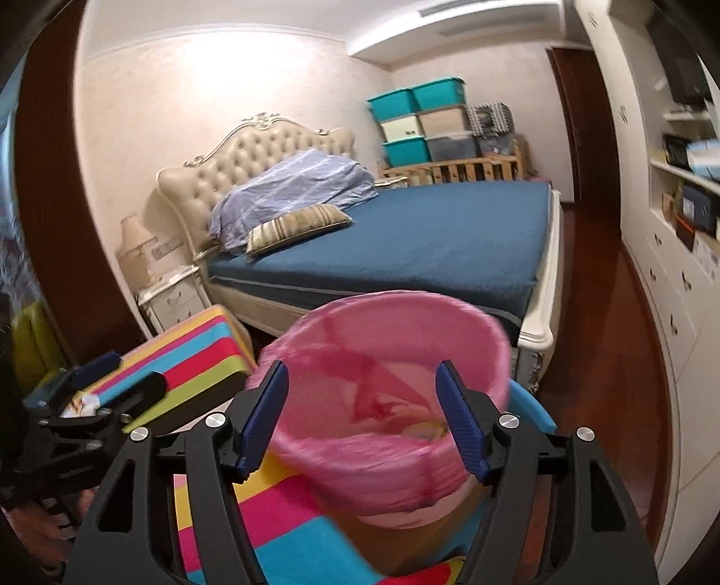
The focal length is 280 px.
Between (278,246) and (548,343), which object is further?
(278,246)

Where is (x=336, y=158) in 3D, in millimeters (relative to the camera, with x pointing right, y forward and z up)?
(-205, 2012, 1116)

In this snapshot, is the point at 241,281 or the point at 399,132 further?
the point at 399,132

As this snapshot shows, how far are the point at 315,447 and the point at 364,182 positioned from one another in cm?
224.3

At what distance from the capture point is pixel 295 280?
3.541 feet

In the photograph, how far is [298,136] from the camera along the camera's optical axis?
2252 millimetres

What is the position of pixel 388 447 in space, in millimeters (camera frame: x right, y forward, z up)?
(17, 158, -96)

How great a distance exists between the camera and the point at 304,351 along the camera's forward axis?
12.37 inches

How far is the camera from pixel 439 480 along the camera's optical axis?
0.159m

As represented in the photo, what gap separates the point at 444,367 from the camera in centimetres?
10.7

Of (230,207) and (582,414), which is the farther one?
(230,207)

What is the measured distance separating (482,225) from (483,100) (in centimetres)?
317.8

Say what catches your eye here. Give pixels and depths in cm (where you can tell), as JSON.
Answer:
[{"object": "pink bin", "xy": [360, 473], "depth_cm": 15.0}, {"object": "yellow-green wrapper", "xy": [425, 430]}]

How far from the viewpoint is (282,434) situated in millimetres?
186

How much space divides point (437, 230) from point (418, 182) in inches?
97.90

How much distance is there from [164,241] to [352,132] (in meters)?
2.244

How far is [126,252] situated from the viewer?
4.298 ft

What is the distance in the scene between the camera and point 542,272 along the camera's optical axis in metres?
0.734
